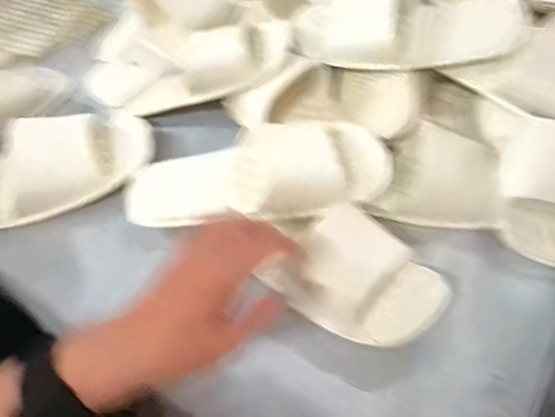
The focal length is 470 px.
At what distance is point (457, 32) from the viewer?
496mm

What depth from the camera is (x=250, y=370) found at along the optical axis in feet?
1.237

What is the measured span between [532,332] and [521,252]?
7.0 centimetres

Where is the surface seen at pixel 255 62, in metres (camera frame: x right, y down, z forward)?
(-0.025, -0.162, 0.524)

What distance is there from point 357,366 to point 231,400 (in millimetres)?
104

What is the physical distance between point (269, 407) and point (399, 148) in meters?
0.291

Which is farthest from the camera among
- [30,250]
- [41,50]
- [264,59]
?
[41,50]

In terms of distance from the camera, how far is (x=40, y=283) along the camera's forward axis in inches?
16.99

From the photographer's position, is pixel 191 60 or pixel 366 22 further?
pixel 191 60

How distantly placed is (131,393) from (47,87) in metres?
0.481

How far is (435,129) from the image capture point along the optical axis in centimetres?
48.0

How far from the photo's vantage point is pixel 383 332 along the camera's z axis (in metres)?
0.364

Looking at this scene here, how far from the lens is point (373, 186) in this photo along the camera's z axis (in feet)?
1.483

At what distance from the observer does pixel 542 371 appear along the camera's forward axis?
0.373 metres

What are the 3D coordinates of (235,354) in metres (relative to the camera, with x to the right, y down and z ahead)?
(-0.034, 0.119, 0.378)

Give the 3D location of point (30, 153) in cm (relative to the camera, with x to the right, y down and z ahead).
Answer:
(-26.7, -6.0, 50.1)

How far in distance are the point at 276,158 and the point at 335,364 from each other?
7.79 inches

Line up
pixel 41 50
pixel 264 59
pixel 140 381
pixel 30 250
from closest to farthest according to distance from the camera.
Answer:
pixel 140 381 → pixel 30 250 → pixel 264 59 → pixel 41 50

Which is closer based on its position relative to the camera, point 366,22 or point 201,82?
point 366,22

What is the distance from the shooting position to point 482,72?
1.566 feet

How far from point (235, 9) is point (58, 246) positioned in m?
0.390

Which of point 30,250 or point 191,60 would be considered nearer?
point 30,250

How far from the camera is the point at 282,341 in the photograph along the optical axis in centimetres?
38.6
